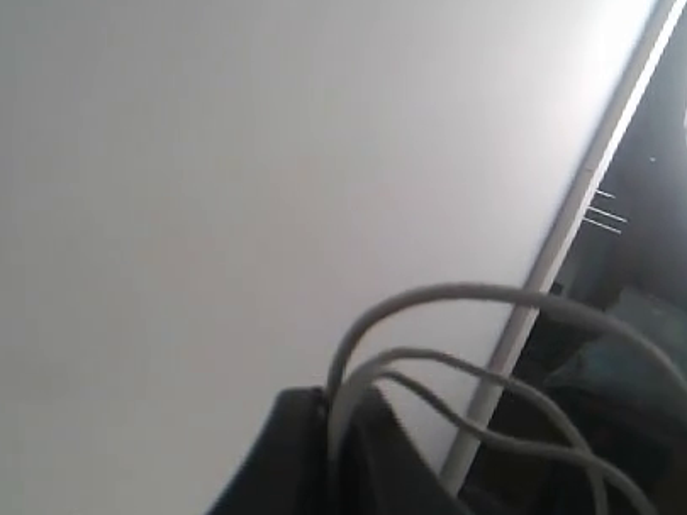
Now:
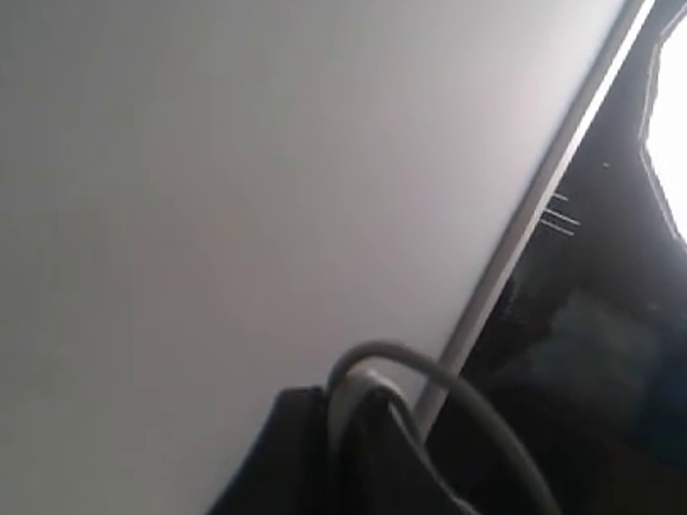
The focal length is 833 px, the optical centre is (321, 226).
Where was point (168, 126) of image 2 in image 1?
[212, 135]
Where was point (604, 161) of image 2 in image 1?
[650, 155]
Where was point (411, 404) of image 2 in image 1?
[458, 406]
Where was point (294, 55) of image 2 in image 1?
[331, 59]
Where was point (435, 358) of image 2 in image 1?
[480, 363]
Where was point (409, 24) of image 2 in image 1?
[444, 23]
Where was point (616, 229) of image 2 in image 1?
[665, 223]
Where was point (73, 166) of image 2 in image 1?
[123, 179]
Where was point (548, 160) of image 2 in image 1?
[592, 153]
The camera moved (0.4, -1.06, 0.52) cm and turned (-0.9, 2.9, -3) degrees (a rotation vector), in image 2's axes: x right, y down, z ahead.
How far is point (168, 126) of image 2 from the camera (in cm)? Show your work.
In image 1: (212, 135)
Lens distortion: small
Without the rotation = (212, 135) rotated by (0.9, -2.9, 3) degrees = (174, 114)
Parallax in y = 114 - 126 = -12 px
Pixels from centre = 114 - 226 = -112 px
Depth = (focal length × move down - pixels from centre × move ahead) / parallax = (833 × (-1.06) - (-112) × 0.52) / (-12) = (-882.98 - (-58.24)) / (-12) = -824.74 / (-12) = 68.7 cm
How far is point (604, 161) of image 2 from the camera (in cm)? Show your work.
In image 1: (650, 155)
Lens distortion: small
Without the rotation = (650, 155) rotated by (0.9, -2.9, 3) degrees = (606, 159)
Parallax in x = 606 - 604 = 2 px, too small to triangulate
Depth ≈ 367.8 cm
